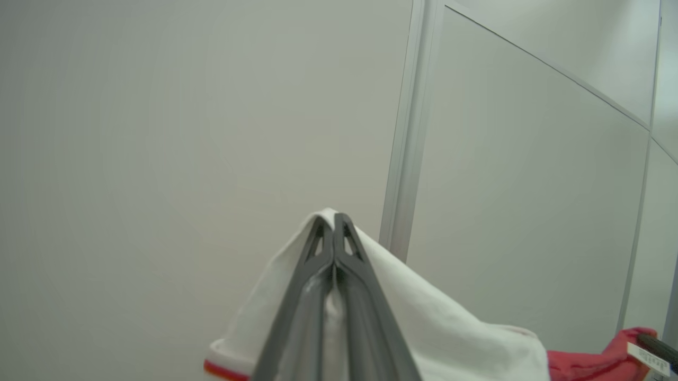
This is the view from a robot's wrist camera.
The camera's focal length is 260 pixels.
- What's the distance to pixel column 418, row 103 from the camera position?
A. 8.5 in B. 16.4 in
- B
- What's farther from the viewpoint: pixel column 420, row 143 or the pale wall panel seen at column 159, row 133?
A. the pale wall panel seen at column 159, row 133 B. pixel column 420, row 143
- B
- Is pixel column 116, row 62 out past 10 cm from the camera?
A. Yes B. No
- A
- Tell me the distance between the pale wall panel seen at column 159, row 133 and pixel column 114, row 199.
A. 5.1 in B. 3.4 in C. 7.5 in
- B
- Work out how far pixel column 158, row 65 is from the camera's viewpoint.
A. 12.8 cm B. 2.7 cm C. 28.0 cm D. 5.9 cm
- C
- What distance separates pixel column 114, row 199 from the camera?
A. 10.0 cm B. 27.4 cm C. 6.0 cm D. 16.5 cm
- B
